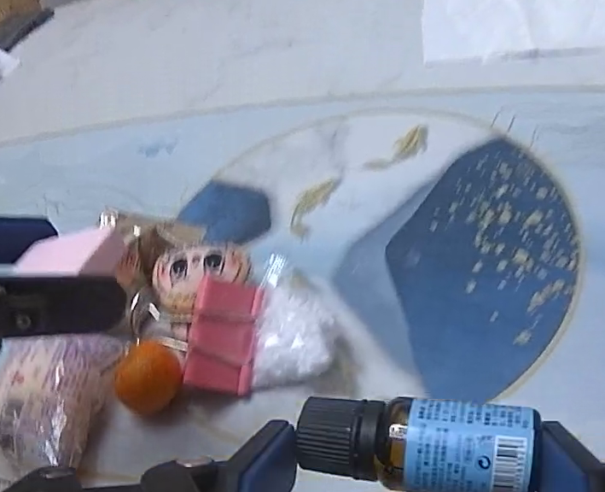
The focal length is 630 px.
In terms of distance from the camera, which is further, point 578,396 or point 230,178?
point 230,178

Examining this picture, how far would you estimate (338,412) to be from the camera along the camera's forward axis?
5.79 inches

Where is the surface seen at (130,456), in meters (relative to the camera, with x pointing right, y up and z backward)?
(-0.088, -0.101, -0.295)

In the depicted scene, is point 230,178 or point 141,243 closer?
point 141,243

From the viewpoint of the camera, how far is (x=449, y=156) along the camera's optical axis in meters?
0.381

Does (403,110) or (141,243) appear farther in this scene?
(403,110)

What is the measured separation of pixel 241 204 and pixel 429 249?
12.9 cm

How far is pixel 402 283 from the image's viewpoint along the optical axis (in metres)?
0.324

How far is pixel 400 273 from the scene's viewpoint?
328 millimetres

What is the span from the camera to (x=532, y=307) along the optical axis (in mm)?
291

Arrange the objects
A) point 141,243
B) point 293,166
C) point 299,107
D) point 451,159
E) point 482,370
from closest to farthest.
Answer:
point 482,370 < point 141,243 < point 451,159 < point 293,166 < point 299,107

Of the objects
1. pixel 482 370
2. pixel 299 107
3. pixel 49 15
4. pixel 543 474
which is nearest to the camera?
pixel 543 474

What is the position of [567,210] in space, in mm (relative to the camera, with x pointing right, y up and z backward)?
(143, 21, -327)

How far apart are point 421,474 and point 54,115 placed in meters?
0.544

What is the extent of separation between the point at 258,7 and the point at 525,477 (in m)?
0.569

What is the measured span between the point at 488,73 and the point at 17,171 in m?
0.400

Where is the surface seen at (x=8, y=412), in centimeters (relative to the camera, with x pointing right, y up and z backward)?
(-14.8, -7.8, -28.2)

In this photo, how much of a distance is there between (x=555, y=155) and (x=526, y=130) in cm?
3.2

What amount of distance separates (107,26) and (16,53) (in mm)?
149

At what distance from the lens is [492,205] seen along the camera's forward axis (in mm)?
344

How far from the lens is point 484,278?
12.23 inches

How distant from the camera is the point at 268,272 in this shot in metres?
0.338

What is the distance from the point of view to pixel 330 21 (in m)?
0.546
